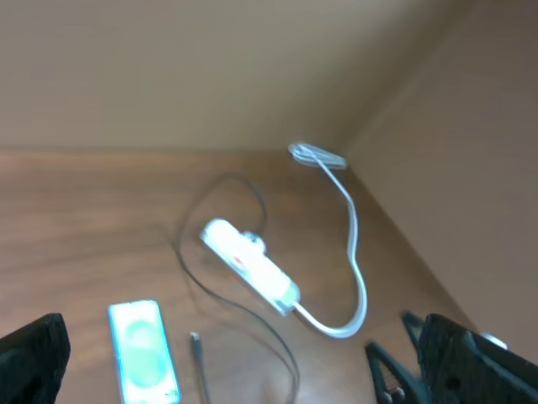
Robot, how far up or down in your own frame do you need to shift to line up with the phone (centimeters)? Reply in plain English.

33.5 cm down in the wrist view.

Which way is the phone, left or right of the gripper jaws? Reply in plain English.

Left, as far as I can tell.

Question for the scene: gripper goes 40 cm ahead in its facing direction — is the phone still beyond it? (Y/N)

N

